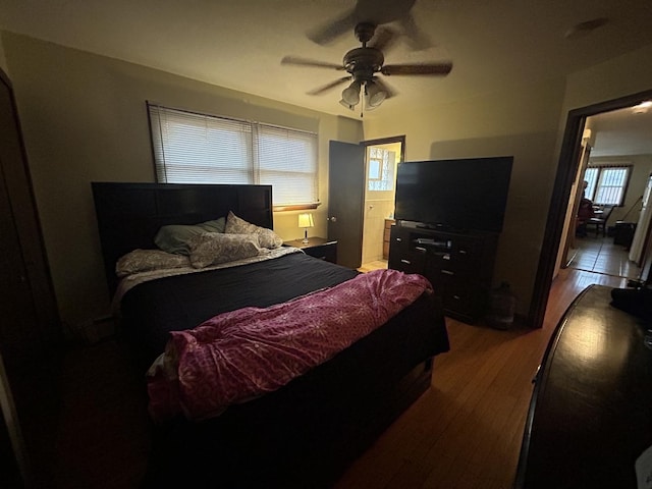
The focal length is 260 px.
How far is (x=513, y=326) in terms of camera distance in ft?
9.20

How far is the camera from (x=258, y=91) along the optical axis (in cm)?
300

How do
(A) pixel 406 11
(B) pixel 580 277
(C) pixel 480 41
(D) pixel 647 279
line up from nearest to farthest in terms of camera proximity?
1. (D) pixel 647 279
2. (A) pixel 406 11
3. (C) pixel 480 41
4. (B) pixel 580 277

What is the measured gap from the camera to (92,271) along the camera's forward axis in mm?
2436

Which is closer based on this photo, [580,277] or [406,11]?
[406,11]

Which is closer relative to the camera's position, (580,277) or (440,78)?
(440,78)

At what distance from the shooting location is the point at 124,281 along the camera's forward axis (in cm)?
208

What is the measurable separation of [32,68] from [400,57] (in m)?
2.85

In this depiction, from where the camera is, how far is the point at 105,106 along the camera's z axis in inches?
91.0

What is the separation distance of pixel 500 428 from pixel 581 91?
109 inches

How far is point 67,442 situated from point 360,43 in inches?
125

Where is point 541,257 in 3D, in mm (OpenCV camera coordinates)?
(2169, 128, 2666)

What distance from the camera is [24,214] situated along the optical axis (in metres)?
1.83

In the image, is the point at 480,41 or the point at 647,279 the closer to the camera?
the point at 647,279

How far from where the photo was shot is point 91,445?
1.49 meters

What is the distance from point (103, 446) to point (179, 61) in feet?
9.39

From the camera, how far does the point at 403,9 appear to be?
1.53 metres

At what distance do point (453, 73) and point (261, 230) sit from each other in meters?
2.42

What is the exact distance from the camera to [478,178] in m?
2.75

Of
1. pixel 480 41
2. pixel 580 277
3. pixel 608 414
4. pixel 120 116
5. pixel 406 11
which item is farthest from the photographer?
pixel 580 277

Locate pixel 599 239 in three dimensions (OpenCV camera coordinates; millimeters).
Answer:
(7487, -125, 7250)

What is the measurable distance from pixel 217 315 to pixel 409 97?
3067 millimetres

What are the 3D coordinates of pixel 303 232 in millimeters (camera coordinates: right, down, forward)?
(-339, -173, 3914)
